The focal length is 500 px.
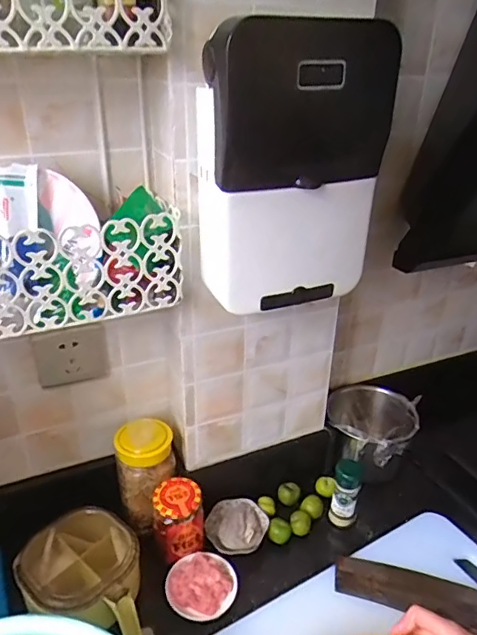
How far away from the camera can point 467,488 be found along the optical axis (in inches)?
33.93

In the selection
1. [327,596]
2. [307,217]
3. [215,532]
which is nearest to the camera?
[307,217]

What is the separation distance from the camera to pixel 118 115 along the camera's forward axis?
0.576 metres

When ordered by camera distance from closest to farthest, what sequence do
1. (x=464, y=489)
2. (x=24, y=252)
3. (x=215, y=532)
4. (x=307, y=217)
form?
(x=24, y=252), (x=307, y=217), (x=215, y=532), (x=464, y=489)

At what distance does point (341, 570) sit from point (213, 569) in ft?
0.592

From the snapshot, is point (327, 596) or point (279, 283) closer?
point (279, 283)

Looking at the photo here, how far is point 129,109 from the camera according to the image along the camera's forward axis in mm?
578

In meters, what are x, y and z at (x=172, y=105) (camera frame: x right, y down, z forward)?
(-0.069, -0.221, 0.525)

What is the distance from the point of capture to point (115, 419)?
0.749 m

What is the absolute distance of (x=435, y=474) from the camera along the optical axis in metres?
0.890

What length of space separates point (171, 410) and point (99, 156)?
0.394 m

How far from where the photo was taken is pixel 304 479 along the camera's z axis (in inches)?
33.68

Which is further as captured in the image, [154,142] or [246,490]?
[246,490]

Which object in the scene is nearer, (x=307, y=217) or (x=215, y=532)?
(x=307, y=217)

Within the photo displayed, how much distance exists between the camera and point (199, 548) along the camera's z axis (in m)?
0.727

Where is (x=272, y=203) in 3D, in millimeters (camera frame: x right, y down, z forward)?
(36, -120, 533)

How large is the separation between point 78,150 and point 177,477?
17.98 inches

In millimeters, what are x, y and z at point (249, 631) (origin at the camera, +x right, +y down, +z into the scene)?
(15, 406, 649)

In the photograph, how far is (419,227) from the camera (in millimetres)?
1043

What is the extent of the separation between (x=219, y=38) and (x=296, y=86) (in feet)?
0.271

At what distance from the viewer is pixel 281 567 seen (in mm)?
727

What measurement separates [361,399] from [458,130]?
0.500 metres

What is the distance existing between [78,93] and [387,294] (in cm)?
61.5
